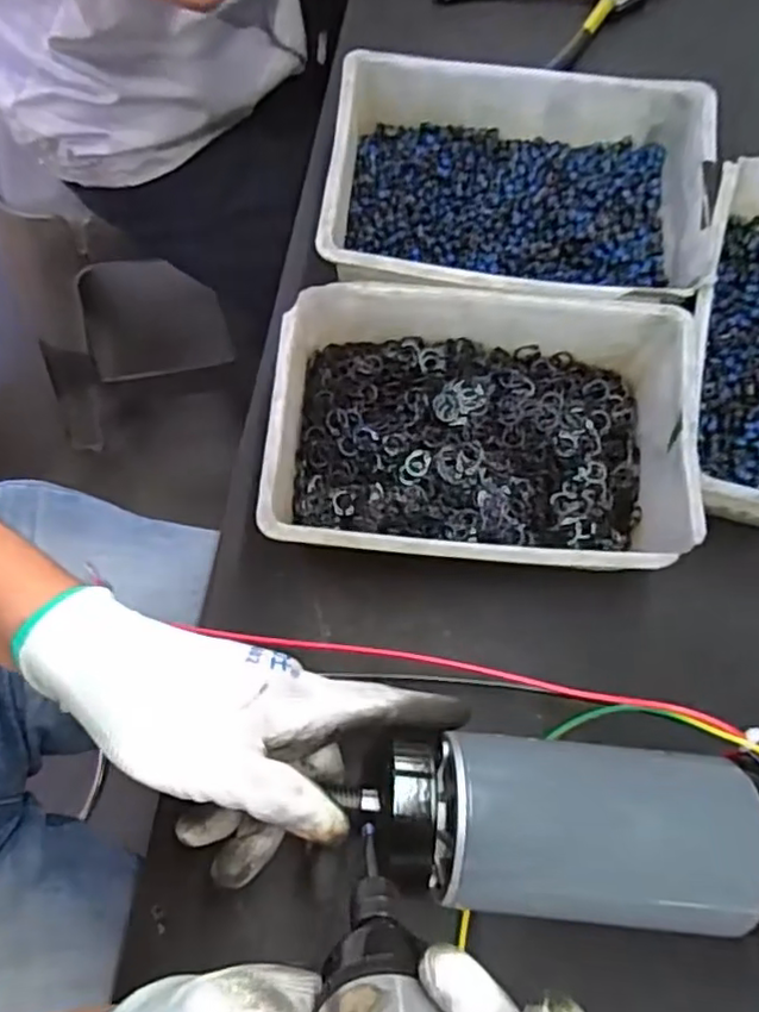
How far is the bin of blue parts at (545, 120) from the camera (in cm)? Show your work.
Endpoints: (329, 162), (711, 198)
Physical size ≈ 21.6 cm
Size in the image = √((711 - 329)² + (198 - 162)²) = 384 px
Focal length ≈ 730 px
Depth = focal length × physical size / size in the image = 730 × 21.6 / 384 = 41.1 cm
